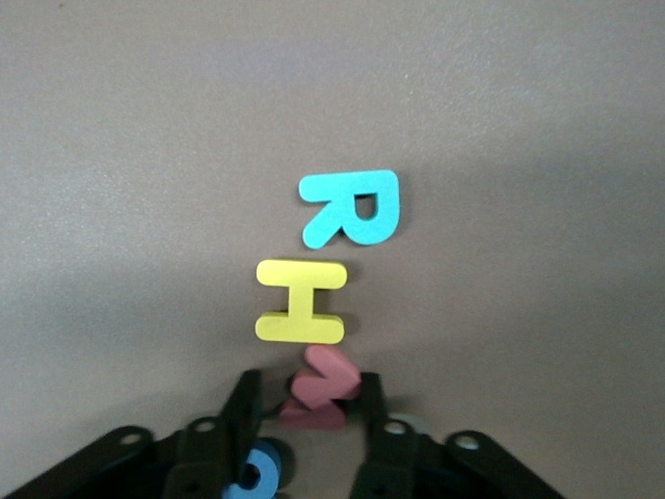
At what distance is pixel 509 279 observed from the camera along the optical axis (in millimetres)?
149

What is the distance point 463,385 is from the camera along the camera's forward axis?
0.154 m

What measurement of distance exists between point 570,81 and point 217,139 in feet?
0.411

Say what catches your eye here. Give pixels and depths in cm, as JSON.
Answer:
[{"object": "red lowercase letter", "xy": [320, 387], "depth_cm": 14.8}, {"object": "blue letter", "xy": [261, 473], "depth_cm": 15.3}]

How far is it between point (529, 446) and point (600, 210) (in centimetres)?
9.5

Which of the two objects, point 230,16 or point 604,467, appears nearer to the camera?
point 230,16

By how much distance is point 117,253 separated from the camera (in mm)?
149

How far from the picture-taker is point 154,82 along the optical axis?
140mm

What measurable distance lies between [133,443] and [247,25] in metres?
0.136

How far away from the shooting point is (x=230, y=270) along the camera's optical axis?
0.491ft

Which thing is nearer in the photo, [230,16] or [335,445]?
[230,16]

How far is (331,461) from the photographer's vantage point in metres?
0.160

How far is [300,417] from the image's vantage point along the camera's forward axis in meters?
0.151

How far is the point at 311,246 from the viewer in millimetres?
140

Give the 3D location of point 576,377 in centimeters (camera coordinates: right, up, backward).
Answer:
(9.2, -4.8, -15.3)

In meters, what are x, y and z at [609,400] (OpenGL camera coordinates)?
(0.106, -0.057, -0.154)

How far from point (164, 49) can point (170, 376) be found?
120 millimetres
